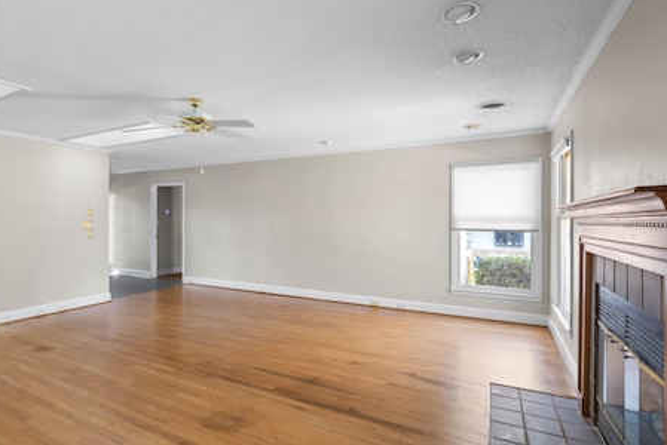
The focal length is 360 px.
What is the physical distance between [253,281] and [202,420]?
4.35 meters

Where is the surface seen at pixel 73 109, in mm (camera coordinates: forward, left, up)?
(3412, 2688, 1174)

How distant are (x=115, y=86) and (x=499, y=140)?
4.57m

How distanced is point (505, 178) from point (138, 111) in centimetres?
455

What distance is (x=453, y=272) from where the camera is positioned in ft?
17.3

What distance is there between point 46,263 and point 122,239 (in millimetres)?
3450

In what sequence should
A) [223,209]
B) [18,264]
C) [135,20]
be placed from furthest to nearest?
[223,209], [18,264], [135,20]

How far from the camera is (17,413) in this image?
90.8 inches

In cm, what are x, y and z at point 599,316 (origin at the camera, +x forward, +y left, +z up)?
(262, -170, -61)

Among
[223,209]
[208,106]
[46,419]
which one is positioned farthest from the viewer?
[223,209]

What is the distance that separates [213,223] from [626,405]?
6.33 metres

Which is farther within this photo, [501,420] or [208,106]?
[208,106]

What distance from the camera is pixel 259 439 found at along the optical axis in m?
2.22

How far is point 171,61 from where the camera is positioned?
2.45 m

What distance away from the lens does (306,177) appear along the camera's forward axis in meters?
6.21

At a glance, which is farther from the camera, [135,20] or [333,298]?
[333,298]

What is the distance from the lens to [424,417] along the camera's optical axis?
2.61m

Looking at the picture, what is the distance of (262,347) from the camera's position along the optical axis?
381 cm

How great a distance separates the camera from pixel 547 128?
479cm

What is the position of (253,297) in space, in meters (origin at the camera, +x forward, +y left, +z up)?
(6.21, 1.44, -1.30)

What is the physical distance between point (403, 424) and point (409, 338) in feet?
5.83

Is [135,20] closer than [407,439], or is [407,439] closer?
[135,20]

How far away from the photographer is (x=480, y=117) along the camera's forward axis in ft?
13.9
